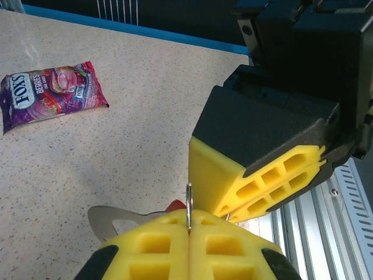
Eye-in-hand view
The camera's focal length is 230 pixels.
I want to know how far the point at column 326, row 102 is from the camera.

about 0.091 m

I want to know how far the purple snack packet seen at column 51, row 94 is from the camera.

about 0.373 m

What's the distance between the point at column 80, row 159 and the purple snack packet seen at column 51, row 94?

about 0.131 m

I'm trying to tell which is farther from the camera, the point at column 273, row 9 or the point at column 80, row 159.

the point at column 80, row 159

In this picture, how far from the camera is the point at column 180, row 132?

about 0.393 m

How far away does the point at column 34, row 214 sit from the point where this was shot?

about 0.278 m

